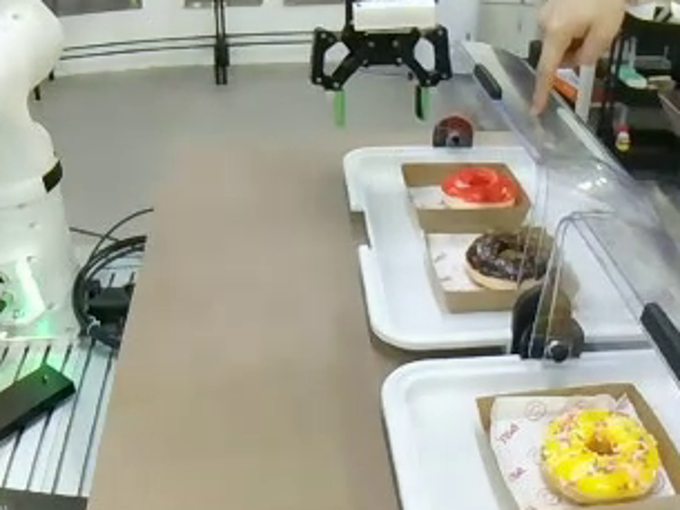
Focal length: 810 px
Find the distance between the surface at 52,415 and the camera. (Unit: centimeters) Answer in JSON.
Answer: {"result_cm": 89.8}
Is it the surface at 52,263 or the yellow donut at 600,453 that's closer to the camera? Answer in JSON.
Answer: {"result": "yellow donut at 600,453"}
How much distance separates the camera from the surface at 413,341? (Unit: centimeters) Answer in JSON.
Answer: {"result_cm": 72.3}
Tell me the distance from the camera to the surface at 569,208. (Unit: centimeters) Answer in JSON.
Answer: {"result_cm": 62.5}
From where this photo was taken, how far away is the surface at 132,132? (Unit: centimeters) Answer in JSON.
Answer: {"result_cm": 345.2}
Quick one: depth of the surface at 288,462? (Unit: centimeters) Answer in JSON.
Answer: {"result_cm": 62.9}
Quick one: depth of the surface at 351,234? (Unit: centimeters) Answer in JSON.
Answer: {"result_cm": 95.0}
